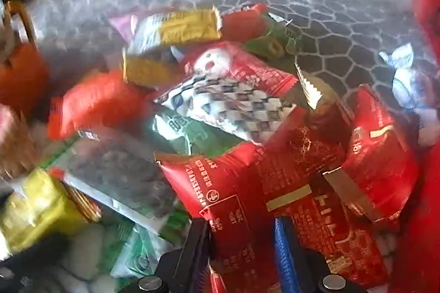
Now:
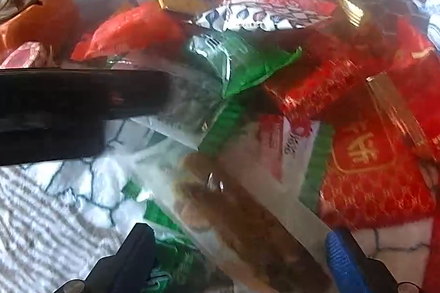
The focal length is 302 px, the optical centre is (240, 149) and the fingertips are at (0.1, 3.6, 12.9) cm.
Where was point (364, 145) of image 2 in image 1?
[321, 223]
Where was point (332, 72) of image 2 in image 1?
[291, 159]
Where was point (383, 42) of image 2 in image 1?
[342, 118]
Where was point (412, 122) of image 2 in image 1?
[368, 206]
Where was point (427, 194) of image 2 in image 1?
[381, 265]
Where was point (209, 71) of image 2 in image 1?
[170, 153]
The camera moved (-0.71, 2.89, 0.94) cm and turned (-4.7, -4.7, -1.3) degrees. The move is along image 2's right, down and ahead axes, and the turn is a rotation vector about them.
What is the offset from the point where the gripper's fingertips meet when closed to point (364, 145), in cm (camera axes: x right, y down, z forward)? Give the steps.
Same point in image 1: (321, 223)
Lens distortion: small
Corrected for the turn = (321, 223) rotated by (4.7, 4.7, 1.3) degrees = (345, 201)
Shift in y = 201 - 145 = 56 px
Pixels from centre = 201 - 149 = 52 px
Depth = (focal length · move down - pixels from centre · move ahead) / shift = (302 · 2.89 - 52 · 0.94) / 56 = (872.78 - 48.88) / 56 = 823.9 / 56 = 14.7 cm
Right of the camera ≈ 6.4 cm
Down from the camera ≈ -0.2 cm
Offset = (right, down, depth) - fingertips = (6.4, -0.2, 14.7) - (0.1, 3.6, 12.9) = (6.3, -3.8, 1.8) cm
Between the fingers? no
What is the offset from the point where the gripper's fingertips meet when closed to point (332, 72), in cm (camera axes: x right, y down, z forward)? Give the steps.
Same point in image 1: (291, 159)
Lens distortion: small
Corrected for the turn = (291, 159) rotated by (4.7, 4.7, 1.3) degrees = (317, 136)
Shift in y = 136 - 72 = 64 px
Pixels from centre = 136 - 149 = -13 px
Depth = (focal length · move down - pixels from centre · move ahead) / shift = (302 · 2.89 - (-13) · 0.94) / 64 = (872.78 - (-12.22)) / 64 = 885 / 64 = 13.8 cm
Right of the camera ≈ 4.5 cm
Down from the camera ≈ -3.8 cm
Offset = (right, down, depth) - fingertips = (4.5, -3.8, 13.8) - (0.1, 3.6, 12.9) = (4.4, -7.4, 0.9) cm
Between the fingers? no
